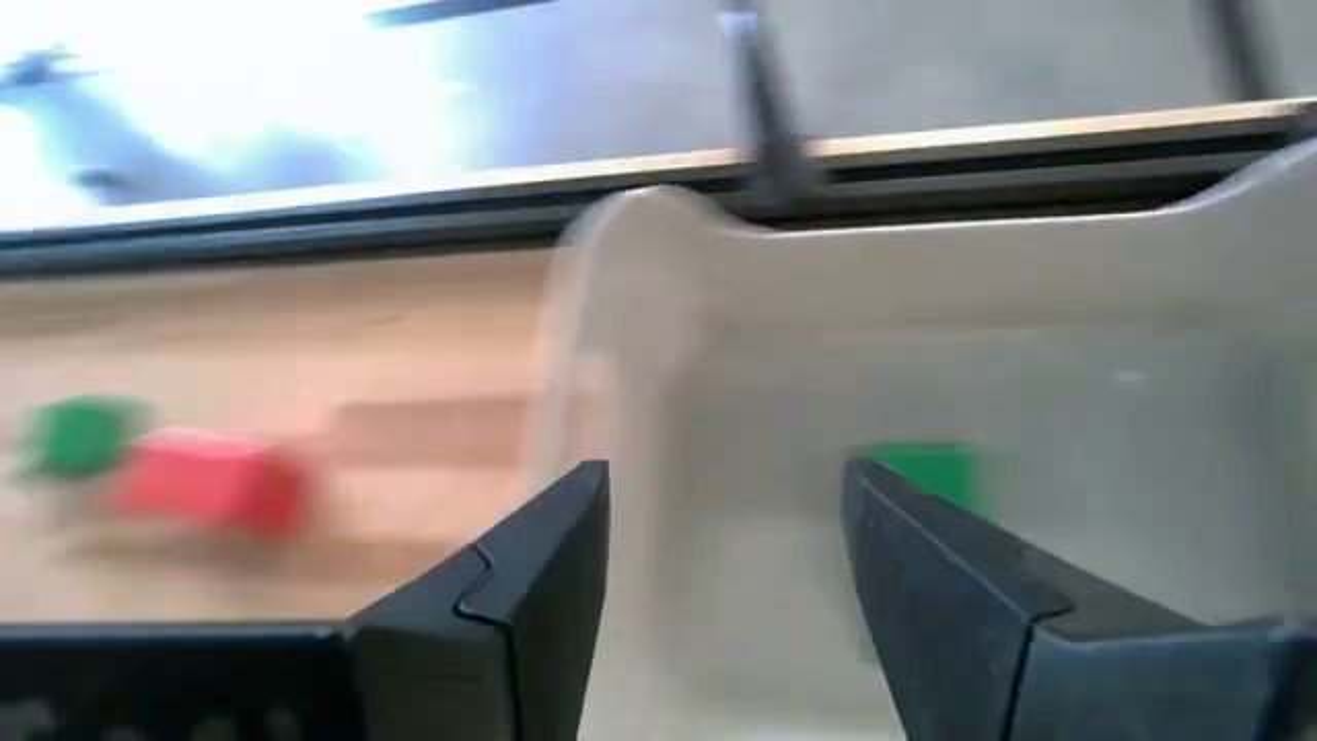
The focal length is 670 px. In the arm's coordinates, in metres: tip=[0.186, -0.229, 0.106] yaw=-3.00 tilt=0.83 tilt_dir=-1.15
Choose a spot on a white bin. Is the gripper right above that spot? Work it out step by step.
White bin: pixel (1091, 346)
Where the gripper would land: (814, 578)
Error right in the picture ~ 0.094 m
Error up in the picture ~ 0.067 m
Picture right, in the arm's axes = (cos(yaw), sin(yaw)) = (cos(-3.00), sin(-3.00)) = (-0.990, -0.141)
Picture up, in the arm's axes = (-sin(yaw), cos(yaw)) = (0.141, -0.990)
Move = error right * picture right + error up * picture up = 0.094 * (-0.990, -0.141) + 0.067 * (0.141, -0.990) = (-0.084, -0.080) m
Goal = tip + move = (0.186, -0.229) + (-0.084, -0.080) = (0.102, -0.309) m
Distance to move = sqrt((-0.084)**2 + (-0.080)**2) = 0.116 m
Lined up (within 0.02 m)? 0.116 >= 0.02, so no
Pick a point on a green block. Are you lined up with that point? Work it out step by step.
Green block: pixel (85, 425)
Where the gripper would land: (814, 578)
Error right in the picture ~ -0.312 m
Error up in the picture ~ 0.073 m
Picture right, in the arm's axes = (cos(yaw), sin(yaw)) = (cos(-3.00), sin(-3.00)) = (-0.990, -0.141)
Picture up, in the arm's axes = (-sin(yaw), cos(yaw)) = (0.141, -0.990)
Move = error right * picture right + error up * picture up = -0.312 * (-0.990, -0.141) + 0.073 * (0.141, -0.990) = (0.319, -0.028) m
Goal = tip + move = (0.186, -0.229) + (0.319, -0.028) = (0.505, -0.257) m
Distance to move = sqrt(0.319**2 + (-0.028)**2) = 0.320 m
Lined up (within 0.02 m)? 0.320 >= 0.02, so no
